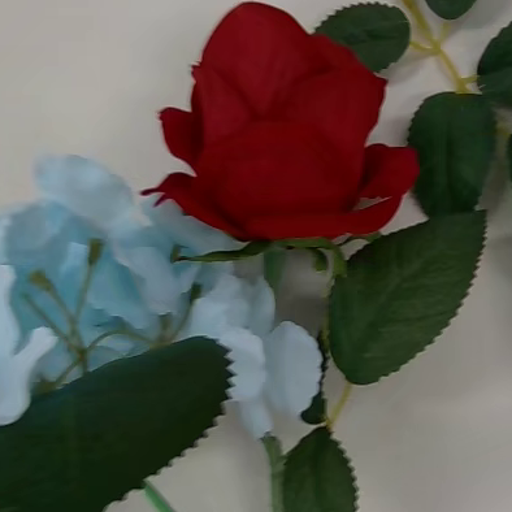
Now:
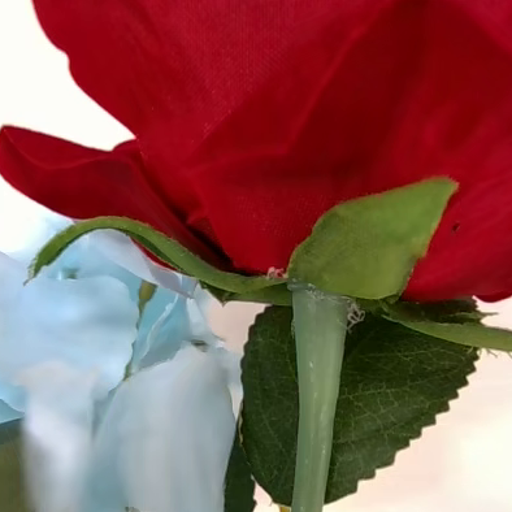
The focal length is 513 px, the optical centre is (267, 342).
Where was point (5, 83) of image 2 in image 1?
[58, 101]
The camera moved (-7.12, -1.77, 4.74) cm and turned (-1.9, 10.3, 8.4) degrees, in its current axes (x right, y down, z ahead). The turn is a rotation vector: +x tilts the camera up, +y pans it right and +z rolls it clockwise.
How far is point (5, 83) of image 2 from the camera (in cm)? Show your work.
Same point in image 1: (58, 101)
Lens distortion: small
With the camera's turn undone = (58, 101) rotated by (1.9, -10.3, -8.4) degrees = (-104, 98)
Parallax in x = -104 − 5 = -109 px
Pixels from centre = -104 − 267 = -371 px
Depth = (focal length × move right − pixels from centre × move ahead) / parallax = (513 × (-7.12) − (-371) × 4.74) / (-109) = (-3652.56 − (-1758.54)) / (-109) = -1894.02 / (-109) = 17.4 cm
